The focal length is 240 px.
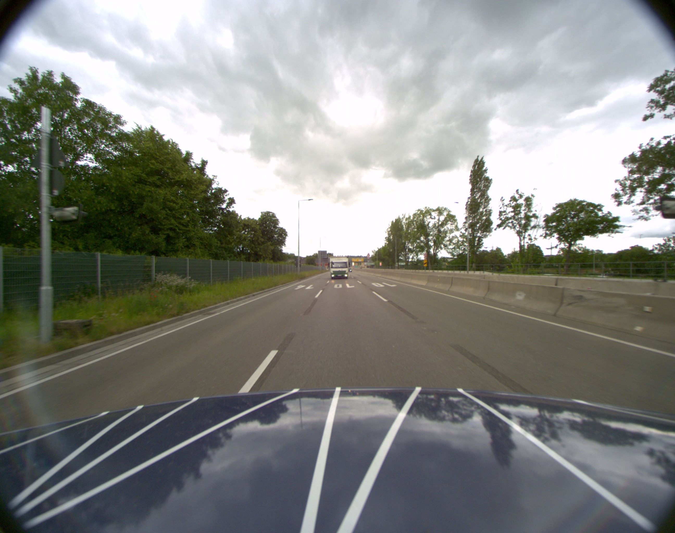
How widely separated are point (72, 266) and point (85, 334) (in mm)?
4435

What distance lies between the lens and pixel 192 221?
20846mm

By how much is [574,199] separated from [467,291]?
2547cm

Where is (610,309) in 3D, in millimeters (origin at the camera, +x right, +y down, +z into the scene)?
(6100, 896, 5323)

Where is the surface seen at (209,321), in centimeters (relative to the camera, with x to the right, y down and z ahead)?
(-436, 175, 799)

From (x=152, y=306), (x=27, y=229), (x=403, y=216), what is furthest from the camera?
(x=403, y=216)

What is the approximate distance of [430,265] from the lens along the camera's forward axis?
61024mm

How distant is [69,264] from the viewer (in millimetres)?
7751

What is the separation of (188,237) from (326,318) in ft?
57.2

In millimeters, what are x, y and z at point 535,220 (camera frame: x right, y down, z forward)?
(27914, -6873, 33705)

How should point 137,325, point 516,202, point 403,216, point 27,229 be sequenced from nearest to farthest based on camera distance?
point 137,325, point 27,229, point 516,202, point 403,216

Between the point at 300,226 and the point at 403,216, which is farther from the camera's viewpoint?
the point at 403,216

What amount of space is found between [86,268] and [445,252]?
65736 mm

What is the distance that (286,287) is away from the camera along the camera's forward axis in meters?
21.3

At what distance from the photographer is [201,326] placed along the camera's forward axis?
7236 millimetres

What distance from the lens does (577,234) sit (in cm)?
2493

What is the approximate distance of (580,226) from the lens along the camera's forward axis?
80.1 feet

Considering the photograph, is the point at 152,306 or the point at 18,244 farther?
the point at 18,244

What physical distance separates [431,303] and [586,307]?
4.92 metres

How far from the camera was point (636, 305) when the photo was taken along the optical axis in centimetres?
485

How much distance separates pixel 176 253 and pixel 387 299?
17033 mm

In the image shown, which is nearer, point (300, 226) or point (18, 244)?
point (18, 244)

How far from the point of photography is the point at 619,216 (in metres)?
23.8
